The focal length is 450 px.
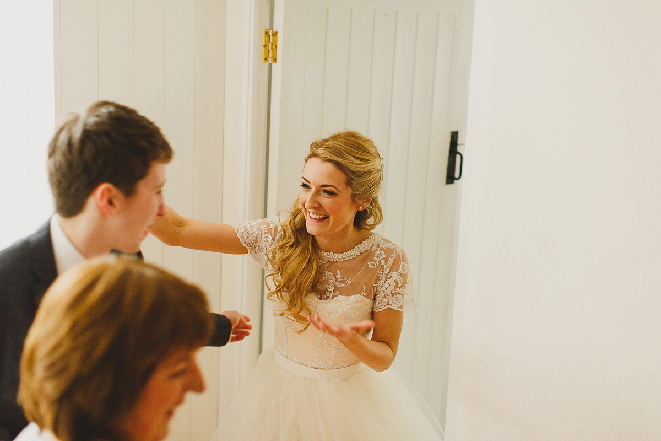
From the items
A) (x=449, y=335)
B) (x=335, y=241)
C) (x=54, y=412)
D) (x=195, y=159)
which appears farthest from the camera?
(x=449, y=335)

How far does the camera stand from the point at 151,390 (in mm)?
603

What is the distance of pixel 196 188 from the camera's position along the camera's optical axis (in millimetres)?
1968

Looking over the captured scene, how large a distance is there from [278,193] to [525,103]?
46.4 inches

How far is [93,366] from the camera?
0.56 meters

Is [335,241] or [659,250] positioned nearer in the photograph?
[659,250]

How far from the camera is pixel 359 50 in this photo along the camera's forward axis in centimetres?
213

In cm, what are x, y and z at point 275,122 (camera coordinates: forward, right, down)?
(203, -25, -44)

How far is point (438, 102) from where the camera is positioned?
223cm

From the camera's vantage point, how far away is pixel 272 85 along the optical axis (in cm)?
202

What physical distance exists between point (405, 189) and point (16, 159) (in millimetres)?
1634

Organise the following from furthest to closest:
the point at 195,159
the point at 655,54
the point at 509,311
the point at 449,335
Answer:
the point at 449,335, the point at 195,159, the point at 509,311, the point at 655,54

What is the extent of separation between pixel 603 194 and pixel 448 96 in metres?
1.25

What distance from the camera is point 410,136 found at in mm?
2232

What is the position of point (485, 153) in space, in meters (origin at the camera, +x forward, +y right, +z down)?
(1.29, 0.44, -0.19)

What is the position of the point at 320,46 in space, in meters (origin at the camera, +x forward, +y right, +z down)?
(2.10, -0.04, -0.81)

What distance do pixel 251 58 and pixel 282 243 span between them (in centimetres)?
84

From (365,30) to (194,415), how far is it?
1965mm

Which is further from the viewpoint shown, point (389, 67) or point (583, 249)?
point (389, 67)

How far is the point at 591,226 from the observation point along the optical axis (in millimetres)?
1139

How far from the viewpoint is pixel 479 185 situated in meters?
1.32

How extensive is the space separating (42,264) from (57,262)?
26 mm

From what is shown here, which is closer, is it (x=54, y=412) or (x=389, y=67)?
(x=54, y=412)
